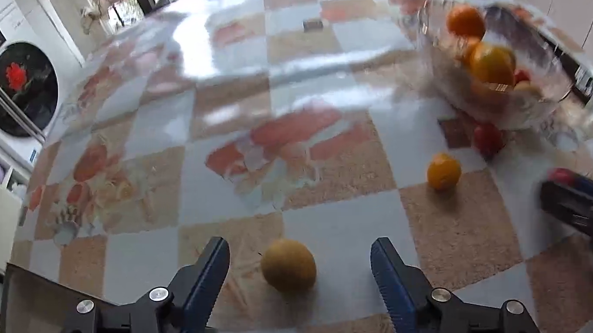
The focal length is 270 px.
The camera's distance to the yellow-brown fruit comes out to 0.112 m.
A gripper closing on the yellow-brown fruit needs an opening of about 0.025 m.
